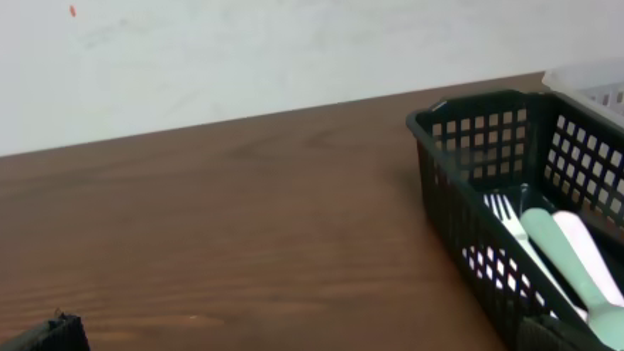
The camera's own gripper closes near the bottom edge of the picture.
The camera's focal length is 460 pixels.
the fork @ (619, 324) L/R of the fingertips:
Right
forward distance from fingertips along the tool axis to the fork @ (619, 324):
0.12 m
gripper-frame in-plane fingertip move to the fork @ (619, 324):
0.18 m right / 0.12 m down
